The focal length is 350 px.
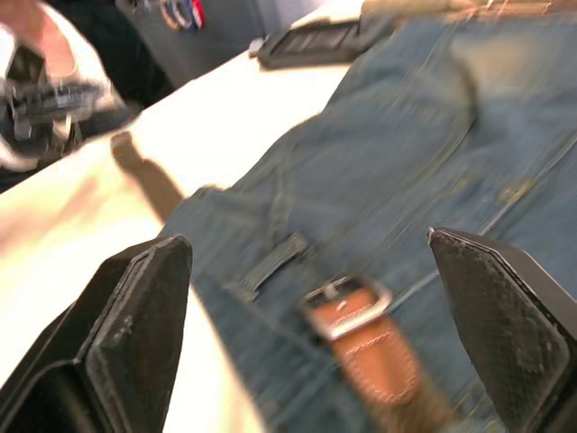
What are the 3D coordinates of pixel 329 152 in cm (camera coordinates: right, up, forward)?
(3.8, 5.4, 31.7)

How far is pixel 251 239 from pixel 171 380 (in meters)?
0.187

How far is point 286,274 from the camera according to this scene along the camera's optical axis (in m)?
0.227

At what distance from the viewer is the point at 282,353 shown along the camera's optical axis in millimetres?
188

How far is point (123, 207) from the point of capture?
15.21 inches

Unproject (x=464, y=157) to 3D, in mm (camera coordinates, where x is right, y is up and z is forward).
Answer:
(127, 38, 248)

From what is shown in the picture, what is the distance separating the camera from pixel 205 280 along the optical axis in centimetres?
25.0

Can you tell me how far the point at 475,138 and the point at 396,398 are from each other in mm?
197

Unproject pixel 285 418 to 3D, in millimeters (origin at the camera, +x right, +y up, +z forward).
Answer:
(-1, -98, 166)

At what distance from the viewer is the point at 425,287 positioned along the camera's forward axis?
0.597ft

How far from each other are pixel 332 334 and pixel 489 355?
0.101 meters

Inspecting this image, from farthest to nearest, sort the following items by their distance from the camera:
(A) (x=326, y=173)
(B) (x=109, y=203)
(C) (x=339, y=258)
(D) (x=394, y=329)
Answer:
(B) (x=109, y=203), (A) (x=326, y=173), (C) (x=339, y=258), (D) (x=394, y=329)

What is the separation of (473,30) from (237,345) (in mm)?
404

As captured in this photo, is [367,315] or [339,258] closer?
[367,315]

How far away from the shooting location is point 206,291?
242 millimetres

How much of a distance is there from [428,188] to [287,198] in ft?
0.350

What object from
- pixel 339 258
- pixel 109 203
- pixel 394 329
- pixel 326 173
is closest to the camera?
pixel 394 329

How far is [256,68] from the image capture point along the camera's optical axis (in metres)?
0.584

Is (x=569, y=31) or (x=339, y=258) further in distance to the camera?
(x=569, y=31)

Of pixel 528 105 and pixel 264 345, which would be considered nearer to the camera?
pixel 264 345

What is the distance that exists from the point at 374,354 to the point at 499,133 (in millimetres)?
190

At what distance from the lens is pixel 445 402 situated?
14.1 cm

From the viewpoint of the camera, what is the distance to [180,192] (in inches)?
14.45
